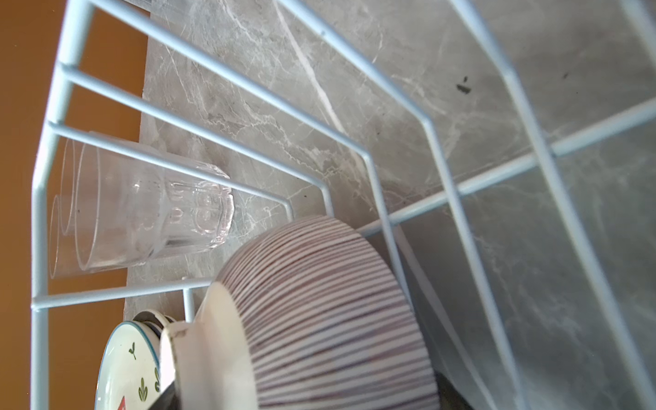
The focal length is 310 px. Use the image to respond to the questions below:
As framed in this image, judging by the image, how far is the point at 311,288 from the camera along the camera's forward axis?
3.39 inches

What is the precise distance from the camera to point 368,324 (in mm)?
82

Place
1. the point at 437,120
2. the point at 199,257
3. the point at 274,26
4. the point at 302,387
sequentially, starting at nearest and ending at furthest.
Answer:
the point at 302,387 → the point at 437,120 → the point at 274,26 → the point at 199,257

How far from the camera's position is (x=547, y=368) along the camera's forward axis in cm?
10.0

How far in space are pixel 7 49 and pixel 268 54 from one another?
38.4 centimetres

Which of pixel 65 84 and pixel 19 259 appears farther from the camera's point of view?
pixel 19 259

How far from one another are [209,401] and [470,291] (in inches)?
3.62

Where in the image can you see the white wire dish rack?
(472, 183)

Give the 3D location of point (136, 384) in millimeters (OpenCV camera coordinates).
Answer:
(-178, 156, 272)

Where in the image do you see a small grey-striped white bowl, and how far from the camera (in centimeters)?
(333, 350), 7.8 centimeters

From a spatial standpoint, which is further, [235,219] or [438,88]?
[235,219]

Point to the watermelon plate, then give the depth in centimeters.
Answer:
[128, 374], 28.4 centimeters

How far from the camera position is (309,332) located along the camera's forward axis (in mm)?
79

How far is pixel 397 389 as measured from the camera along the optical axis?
0.254 ft

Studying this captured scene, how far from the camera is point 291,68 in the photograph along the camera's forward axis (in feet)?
0.650

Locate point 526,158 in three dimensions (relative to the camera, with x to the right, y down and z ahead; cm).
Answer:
(6.6, -1.4, 10.8)

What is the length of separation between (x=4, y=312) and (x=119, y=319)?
137mm

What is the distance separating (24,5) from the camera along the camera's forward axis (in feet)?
1.197

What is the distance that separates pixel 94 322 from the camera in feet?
1.482

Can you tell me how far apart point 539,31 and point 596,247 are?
0.068m
